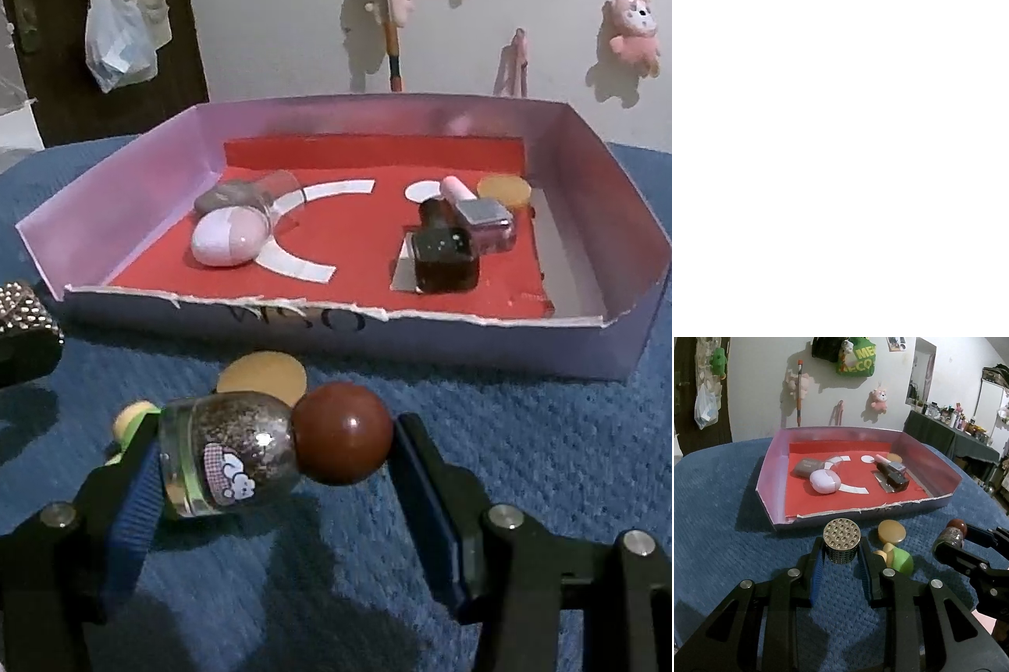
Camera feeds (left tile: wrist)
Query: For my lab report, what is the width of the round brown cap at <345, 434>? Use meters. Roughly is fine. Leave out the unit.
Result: 0.02
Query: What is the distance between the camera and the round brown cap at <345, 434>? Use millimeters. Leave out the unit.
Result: 103
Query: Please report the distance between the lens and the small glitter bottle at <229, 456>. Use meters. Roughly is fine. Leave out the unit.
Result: 0.10
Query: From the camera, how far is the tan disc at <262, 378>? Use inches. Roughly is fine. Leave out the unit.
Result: 8
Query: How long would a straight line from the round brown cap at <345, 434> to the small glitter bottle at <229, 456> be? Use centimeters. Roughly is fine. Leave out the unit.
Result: 3
